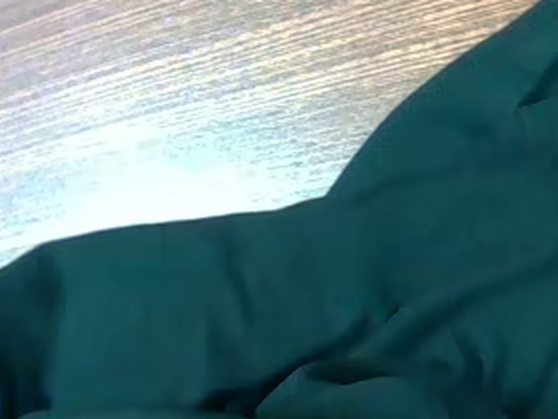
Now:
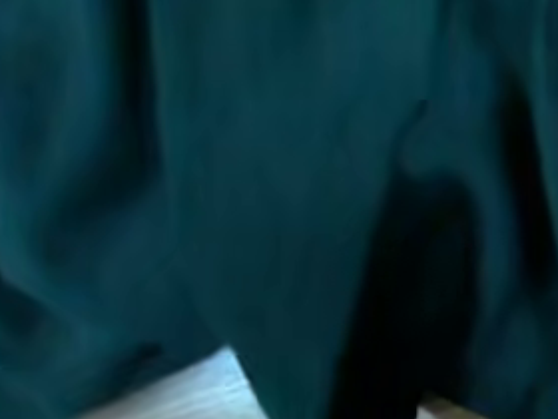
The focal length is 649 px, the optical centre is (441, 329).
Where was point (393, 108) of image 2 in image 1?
out of view
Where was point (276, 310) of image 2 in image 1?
out of view
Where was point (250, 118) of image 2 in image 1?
out of view
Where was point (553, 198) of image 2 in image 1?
out of view
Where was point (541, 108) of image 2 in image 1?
out of view
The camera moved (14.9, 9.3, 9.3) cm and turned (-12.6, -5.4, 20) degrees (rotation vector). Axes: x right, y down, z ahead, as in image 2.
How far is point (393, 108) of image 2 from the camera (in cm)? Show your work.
In image 1: out of view, so can't triangulate
Depth by eye ≈ 12.3 cm
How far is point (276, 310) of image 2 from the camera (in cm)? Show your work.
In image 1: out of view, so can't triangulate
Depth by eye ≈ 14.7 cm
